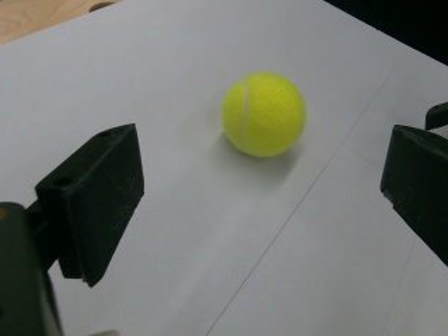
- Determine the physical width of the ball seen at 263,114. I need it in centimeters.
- 6.4 centimeters
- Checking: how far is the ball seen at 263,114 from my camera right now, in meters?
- 0.215 meters
